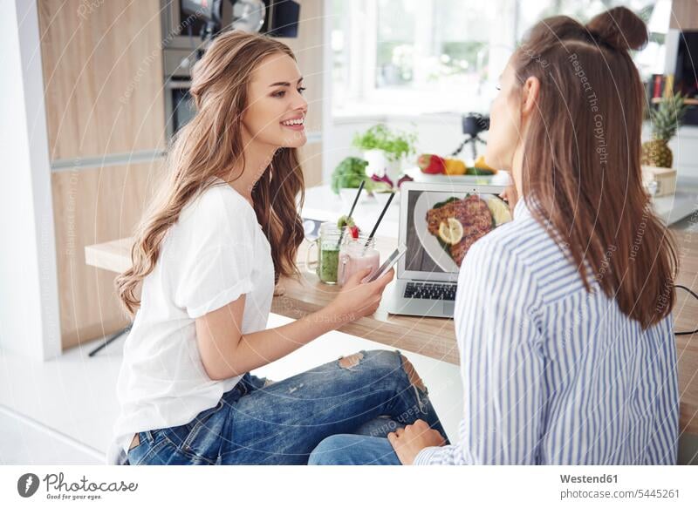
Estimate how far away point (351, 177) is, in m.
1.891
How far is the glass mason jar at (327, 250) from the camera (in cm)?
113.8
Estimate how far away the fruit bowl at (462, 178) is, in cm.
190.6
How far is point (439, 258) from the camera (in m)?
1.143
